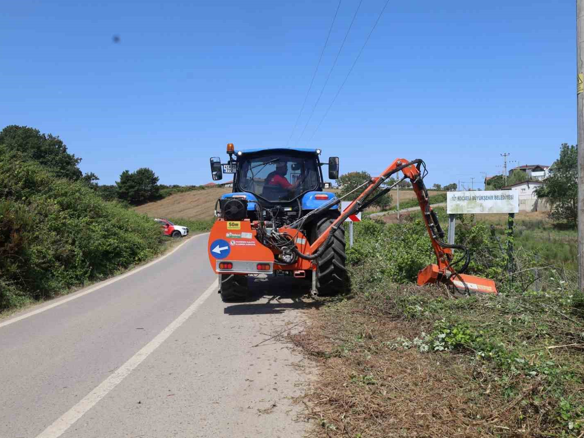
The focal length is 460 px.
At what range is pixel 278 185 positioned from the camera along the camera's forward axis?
8.79 m

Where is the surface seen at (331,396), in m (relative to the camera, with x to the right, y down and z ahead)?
(0.35, 1.56, 4.04)

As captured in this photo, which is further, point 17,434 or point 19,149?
point 19,149

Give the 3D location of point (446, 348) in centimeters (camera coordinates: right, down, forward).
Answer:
(157, 131, 470)

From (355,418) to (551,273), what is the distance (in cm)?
476

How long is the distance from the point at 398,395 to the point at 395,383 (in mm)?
224

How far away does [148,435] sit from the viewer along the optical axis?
140 inches

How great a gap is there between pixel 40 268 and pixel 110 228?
4.38m

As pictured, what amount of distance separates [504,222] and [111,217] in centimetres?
2805

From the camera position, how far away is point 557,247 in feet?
71.3

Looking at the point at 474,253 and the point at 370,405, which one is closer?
the point at 370,405

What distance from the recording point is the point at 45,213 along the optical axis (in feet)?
37.2

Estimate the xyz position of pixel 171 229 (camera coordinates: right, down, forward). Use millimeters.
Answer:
(-8586, 744, 32230)

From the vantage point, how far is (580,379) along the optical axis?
3.46 m

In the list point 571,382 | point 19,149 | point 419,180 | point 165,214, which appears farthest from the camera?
point 165,214

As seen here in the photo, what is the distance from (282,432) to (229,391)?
98 centimetres

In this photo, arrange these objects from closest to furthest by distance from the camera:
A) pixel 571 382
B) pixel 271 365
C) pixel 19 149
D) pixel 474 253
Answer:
pixel 571 382 < pixel 271 365 < pixel 474 253 < pixel 19 149

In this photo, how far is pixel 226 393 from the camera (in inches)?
171

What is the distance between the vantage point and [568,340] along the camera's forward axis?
4.15m

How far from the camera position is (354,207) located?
23.7ft

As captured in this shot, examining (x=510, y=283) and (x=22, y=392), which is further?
(x=510, y=283)

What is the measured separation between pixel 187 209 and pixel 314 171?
5470cm

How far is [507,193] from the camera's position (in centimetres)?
857
